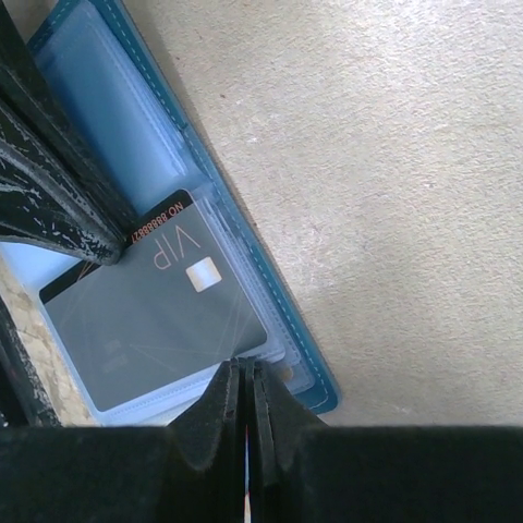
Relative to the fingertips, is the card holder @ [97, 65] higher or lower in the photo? In the photo, the card holder @ [97, 65] appears higher than the fingertips.
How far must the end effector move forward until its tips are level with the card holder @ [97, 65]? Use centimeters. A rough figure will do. 7 cm in the pointing direction.
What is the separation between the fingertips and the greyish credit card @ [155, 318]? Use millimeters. 41 mm away.
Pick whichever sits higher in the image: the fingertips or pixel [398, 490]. In the image, the fingertips appear higher than pixel [398, 490].
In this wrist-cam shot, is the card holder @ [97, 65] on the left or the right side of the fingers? My answer: left.
